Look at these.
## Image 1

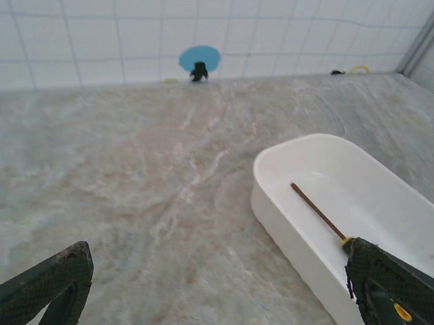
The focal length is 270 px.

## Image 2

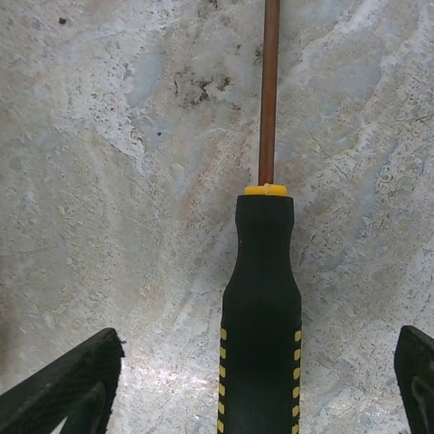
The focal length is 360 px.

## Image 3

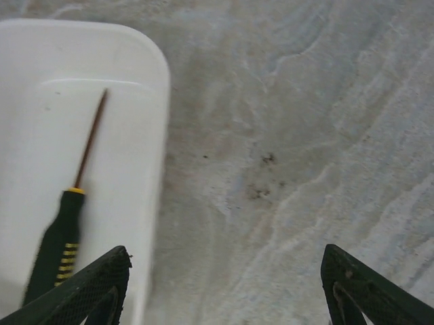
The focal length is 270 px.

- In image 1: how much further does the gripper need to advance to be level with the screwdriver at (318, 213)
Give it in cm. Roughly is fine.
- Around 19cm.
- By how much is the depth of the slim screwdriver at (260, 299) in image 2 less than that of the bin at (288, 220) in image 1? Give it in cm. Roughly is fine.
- 14cm.
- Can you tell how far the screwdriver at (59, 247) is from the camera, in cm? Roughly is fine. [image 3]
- Around 20cm.
